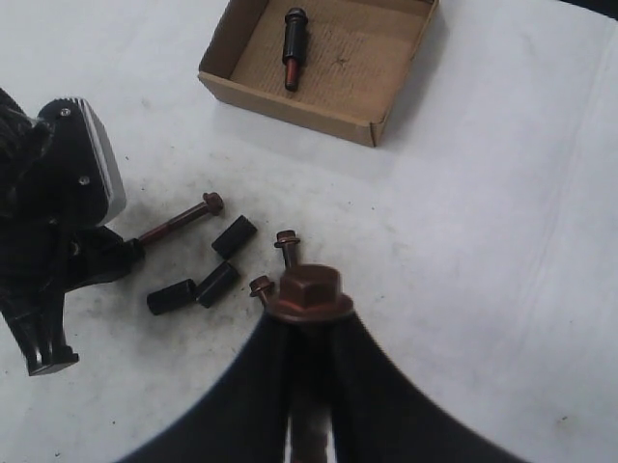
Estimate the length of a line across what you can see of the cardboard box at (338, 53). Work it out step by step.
True span ≈ 16.1 cm
Opposite edges: (220, 18), (406, 74)
Span in pixels = √((406 - 220)² + (74 - 18)²) = 194 px
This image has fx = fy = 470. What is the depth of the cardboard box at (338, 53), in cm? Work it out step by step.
Depth = focal length · true span / span in pixels = 470 · 16.1 / 194 = 39.0 cm
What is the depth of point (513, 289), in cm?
32.4
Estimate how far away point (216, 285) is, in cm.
34.8
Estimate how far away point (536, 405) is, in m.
0.299
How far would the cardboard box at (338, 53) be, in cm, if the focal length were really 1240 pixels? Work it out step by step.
Depth = focal length · true span / span in pixels = 1240 · 16.1 / 194 = 102.9 cm
